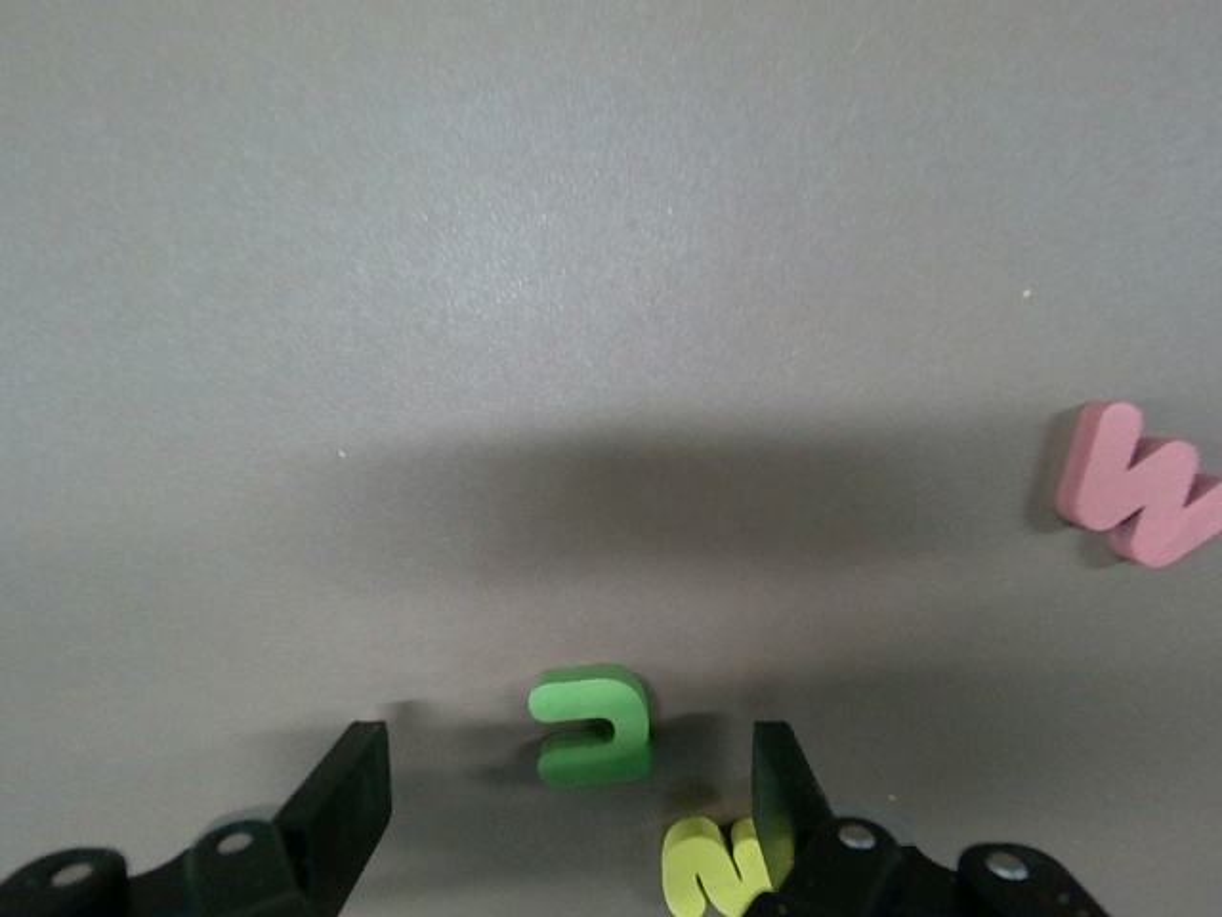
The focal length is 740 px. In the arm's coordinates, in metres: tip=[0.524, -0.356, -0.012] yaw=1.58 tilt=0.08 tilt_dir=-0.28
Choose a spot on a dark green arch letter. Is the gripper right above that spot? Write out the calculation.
Dark green arch letter: at (631, 723)
Where the gripper would land: (570, 746)
Error right in the picture ≈ 0.013 m
Error up in the picture ≈ 0.011 m
Picture right, in the arm's axes = (cos(yaw), sin(yaw)) = (cos(1.58), sin(1.58)) = (-0.009, 1.000)
Picture up, in the arm's axes = (-sin(yaw), cos(yaw)) = (-1.000, -0.009)
Move = error right × picture right + error up × picture up = 0.013 × (-0.009, 1.000) + 0.011 × (-1.000, -0.009) = (-0.011, 0.013) m
New position = tip + move = (0.524, -0.356) + (-0.011, 0.013) = (0.513, -0.343) m
Distance to move = √((-0.011)² + 0.013²) = 0.017 m
Lined up (within 0.02 m)? 0.017 < 0.02, so yes
